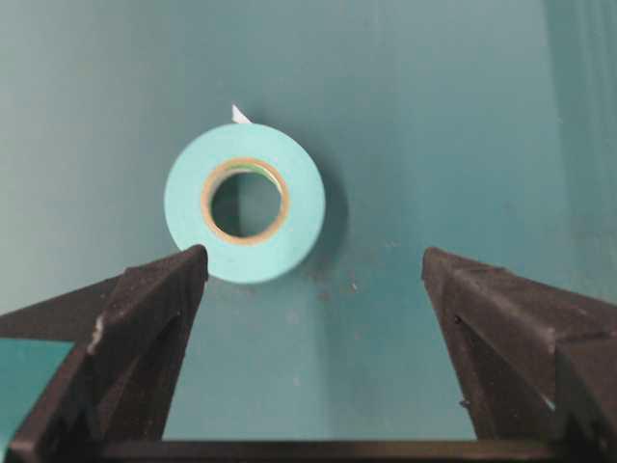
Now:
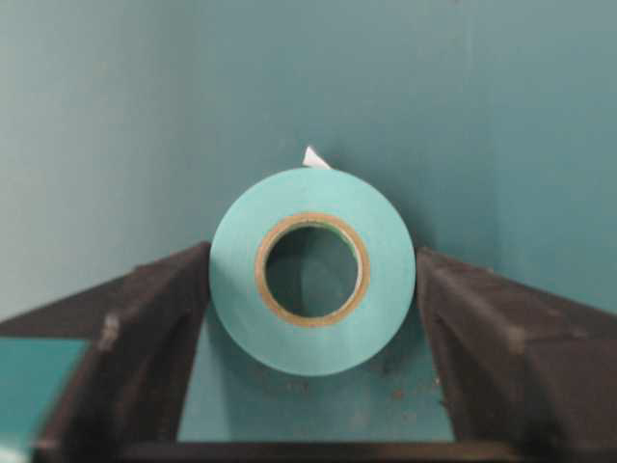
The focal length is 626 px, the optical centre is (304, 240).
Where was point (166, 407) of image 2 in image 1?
on the gripper
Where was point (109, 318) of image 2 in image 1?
on the gripper
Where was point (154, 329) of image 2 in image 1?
on the gripper
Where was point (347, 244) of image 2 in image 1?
[271, 180]
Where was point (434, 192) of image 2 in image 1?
[338, 137]
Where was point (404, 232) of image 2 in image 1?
[314, 167]
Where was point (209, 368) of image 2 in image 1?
hidden
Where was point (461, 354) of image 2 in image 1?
on the gripper
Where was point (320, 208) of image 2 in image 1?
[247, 154]
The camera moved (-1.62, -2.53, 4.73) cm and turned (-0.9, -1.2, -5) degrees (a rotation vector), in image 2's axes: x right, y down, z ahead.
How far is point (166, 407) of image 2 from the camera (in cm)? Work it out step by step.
In image 1: it moves with the camera, so can't triangulate
Estimated depth ≈ 12.3 cm
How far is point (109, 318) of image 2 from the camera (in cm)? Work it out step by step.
In image 1: it moves with the camera, so can't triangulate
Estimated depth ≈ 9.9 cm
